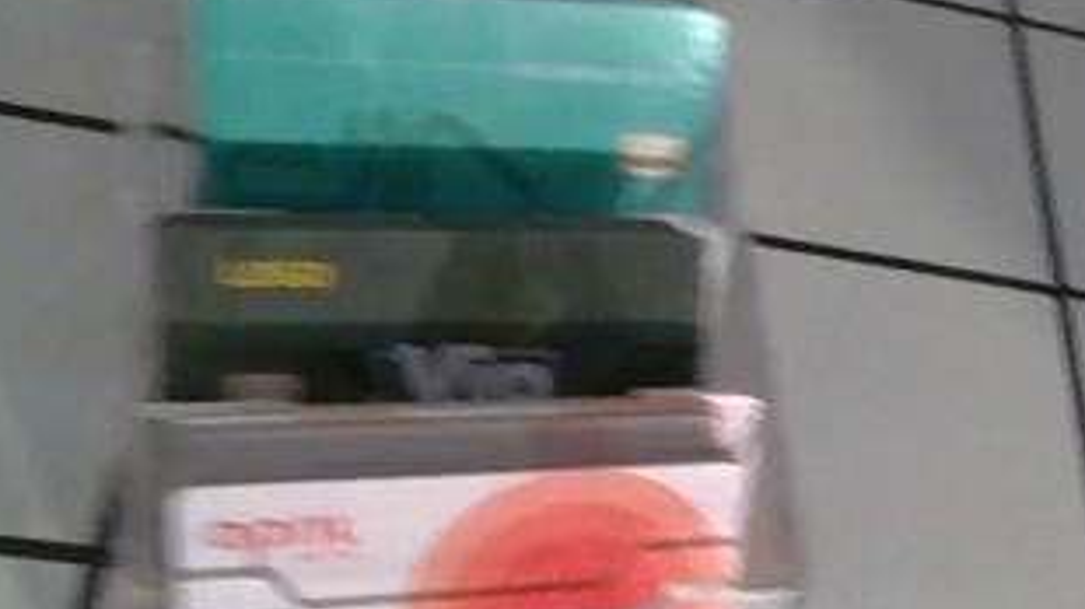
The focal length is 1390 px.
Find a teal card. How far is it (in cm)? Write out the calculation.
Pixel: (453, 82)
Edges: (187, 79), (722, 106)
Size in pixels = sqrt((722 - 187)^2 + (106 - 79)^2) = 536 px
Real size: about 9.2 cm
Distance = focal length * real size / size in pixels = 1390 * 9.2 / 536 = 23.9 cm
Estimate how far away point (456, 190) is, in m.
0.247
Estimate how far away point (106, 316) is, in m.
0.269
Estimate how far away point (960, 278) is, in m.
0.335
